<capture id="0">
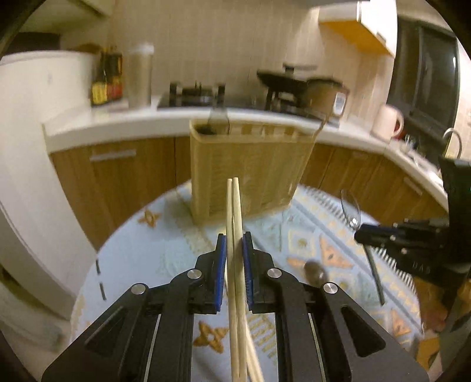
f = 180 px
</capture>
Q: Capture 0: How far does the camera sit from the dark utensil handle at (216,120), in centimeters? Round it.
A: 25 centimeters.
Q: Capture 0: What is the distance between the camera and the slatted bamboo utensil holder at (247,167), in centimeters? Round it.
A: 23 centimeters.
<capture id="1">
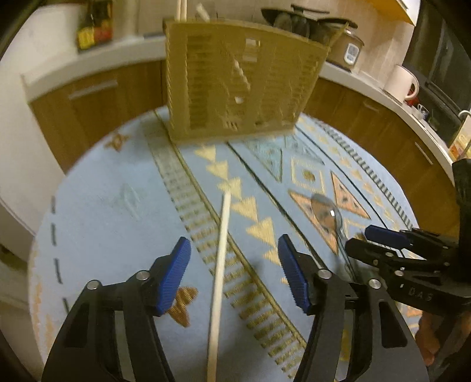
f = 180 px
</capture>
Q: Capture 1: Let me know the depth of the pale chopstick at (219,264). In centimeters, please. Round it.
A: 13 centimeters.
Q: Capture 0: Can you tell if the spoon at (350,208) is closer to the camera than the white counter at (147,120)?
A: Yep.
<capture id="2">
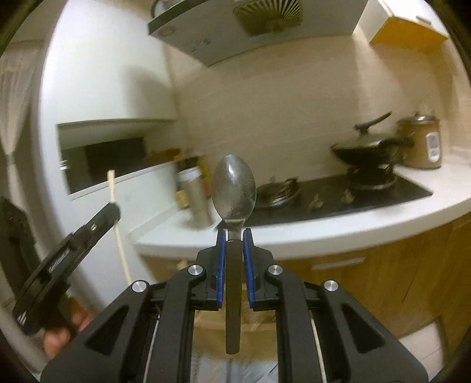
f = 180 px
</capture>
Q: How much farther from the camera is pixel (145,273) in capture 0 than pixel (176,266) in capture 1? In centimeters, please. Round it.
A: 11 centimeters.
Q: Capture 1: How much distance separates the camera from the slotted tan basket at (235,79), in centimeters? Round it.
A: 15 centimeters.
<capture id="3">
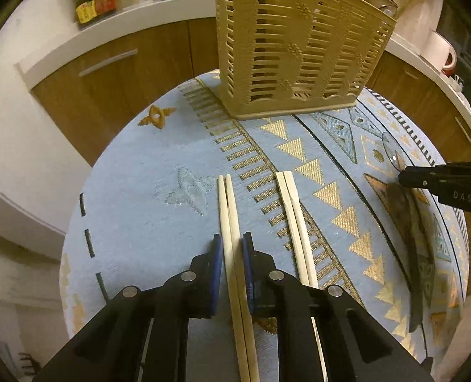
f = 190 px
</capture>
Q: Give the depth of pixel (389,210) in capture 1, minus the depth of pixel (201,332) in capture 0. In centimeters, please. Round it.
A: 5 centimeters.
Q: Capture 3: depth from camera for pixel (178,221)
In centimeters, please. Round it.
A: 14 centimeters.
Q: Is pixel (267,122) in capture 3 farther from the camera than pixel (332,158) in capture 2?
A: Nope.
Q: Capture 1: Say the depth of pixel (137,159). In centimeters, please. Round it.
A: 18 centimeters.
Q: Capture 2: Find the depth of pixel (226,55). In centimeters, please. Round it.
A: 81 centimeters.
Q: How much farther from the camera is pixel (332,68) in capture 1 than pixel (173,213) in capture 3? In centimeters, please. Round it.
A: 25 centimeters.
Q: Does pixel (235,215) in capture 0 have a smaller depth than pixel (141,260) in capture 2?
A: Yep.
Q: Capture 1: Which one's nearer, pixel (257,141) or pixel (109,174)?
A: Pixel (109,174).
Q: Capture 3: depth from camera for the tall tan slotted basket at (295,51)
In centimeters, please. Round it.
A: 12 centimeters.
